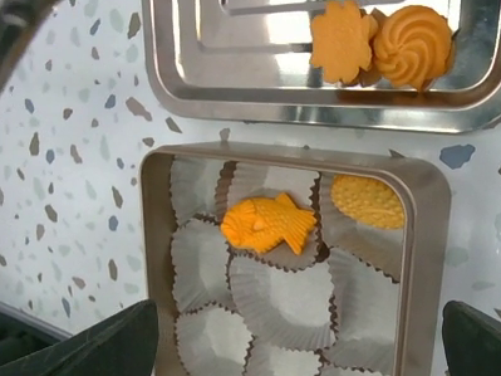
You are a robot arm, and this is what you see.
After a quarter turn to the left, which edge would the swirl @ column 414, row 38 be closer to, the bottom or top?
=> Top
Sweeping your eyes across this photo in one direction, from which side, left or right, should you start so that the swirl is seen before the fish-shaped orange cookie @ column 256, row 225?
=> Right
